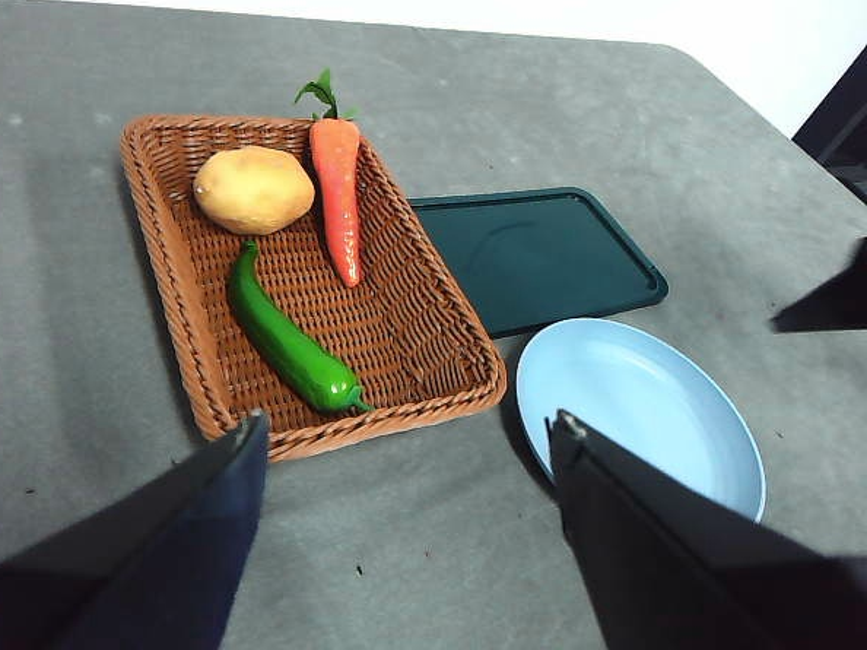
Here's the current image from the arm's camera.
Query: If this photo were printed and then turned round through a full circle, which side would the plate at pixel [641, 409] be on, right or left?
Result: right
Query: Measured horizontally, which side edge of the photo is a shorter distance from the wicker basket at pixel [174, 316]: left or right?
Result: left
